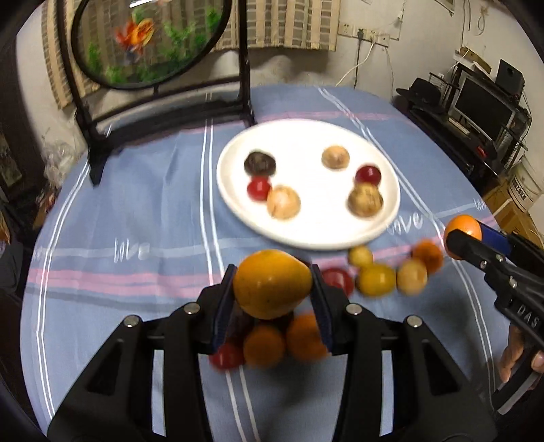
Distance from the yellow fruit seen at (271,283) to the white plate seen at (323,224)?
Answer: 0.168 metres.
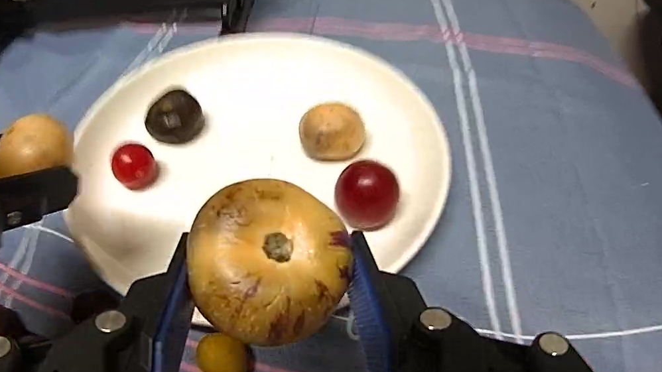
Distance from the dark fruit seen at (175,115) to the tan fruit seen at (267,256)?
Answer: 0.212 metres.
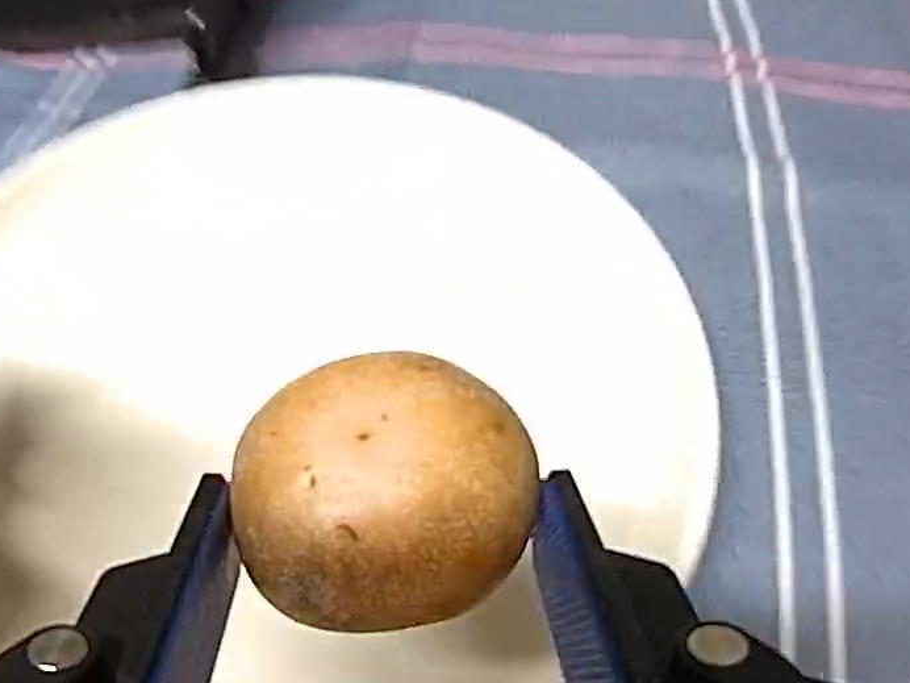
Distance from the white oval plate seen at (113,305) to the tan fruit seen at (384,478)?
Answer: 0.182 metres.
